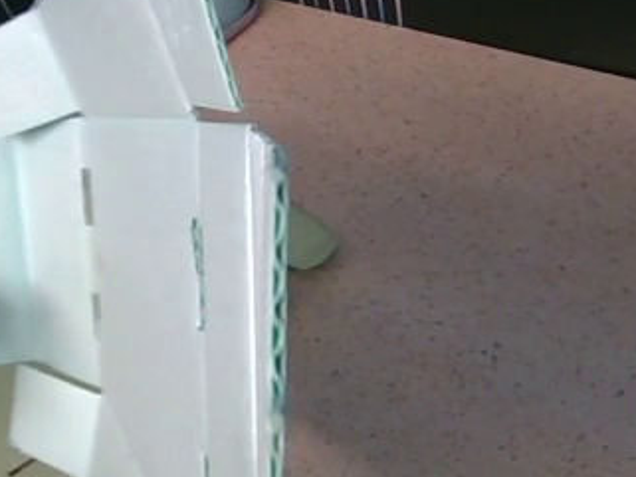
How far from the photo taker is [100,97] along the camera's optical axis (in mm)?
225

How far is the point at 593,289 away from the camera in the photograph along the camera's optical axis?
482 millimetres

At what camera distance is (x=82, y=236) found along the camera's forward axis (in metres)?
0.273

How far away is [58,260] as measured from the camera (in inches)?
11.25

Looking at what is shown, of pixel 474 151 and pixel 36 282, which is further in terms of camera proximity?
pixel 474 151

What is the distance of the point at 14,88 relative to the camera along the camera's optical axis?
268 millimetres

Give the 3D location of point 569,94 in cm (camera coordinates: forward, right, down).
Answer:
(60.0, 18.7, -10.8)

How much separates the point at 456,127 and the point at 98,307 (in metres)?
0.394

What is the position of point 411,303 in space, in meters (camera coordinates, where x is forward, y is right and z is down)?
(0.500, 0.059, 0.042)

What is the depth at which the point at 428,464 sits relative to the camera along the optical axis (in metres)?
0.427

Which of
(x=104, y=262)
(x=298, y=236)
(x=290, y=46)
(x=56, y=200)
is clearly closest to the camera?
(x=104, y=262)

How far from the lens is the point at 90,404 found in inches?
11.11

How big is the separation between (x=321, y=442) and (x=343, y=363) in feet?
0.179

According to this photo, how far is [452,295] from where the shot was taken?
1.634 ft

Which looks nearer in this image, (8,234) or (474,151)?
(8,234)

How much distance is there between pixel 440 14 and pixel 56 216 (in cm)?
46.7

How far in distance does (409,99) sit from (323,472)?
0.320m

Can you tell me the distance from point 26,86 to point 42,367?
11.1cm

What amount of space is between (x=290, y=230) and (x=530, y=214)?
0.164 meters

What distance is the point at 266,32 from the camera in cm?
73.7

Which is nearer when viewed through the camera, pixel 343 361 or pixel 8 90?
pixel 8 90

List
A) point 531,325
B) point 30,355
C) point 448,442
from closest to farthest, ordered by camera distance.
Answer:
point 30,355
point 448,442
point 531,325

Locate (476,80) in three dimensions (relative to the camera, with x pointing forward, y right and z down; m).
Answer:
(0.630, 0.124, -0.125)
